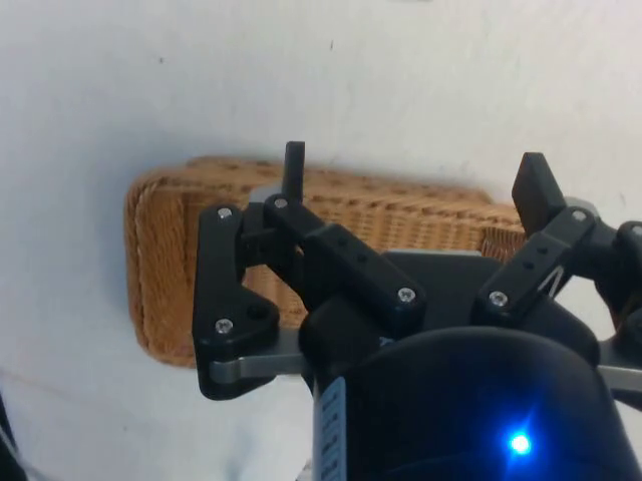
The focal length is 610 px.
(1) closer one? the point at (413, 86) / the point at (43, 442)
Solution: The point at (413, 86)
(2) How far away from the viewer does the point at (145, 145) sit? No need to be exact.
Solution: 18 in
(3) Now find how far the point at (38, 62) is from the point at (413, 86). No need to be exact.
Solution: 10 in
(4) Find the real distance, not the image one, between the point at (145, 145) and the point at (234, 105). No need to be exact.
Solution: 3 in
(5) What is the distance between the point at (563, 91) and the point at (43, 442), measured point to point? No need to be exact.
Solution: 24 in
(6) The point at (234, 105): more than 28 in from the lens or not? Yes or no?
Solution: No
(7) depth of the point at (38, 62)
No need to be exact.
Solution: 16 in
